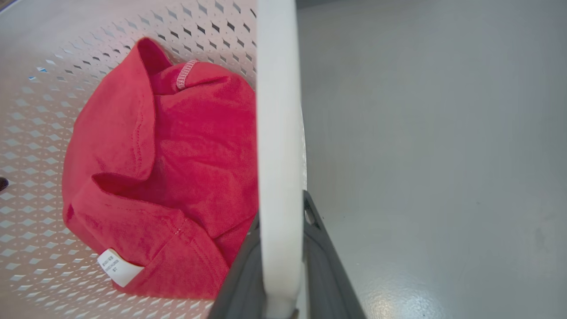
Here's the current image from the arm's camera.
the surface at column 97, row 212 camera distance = 15.0 centimetres
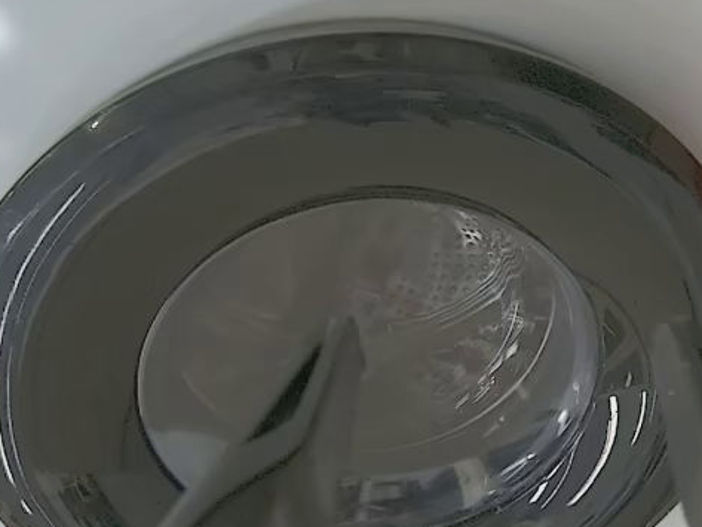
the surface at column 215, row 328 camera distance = 51.0 centimetres
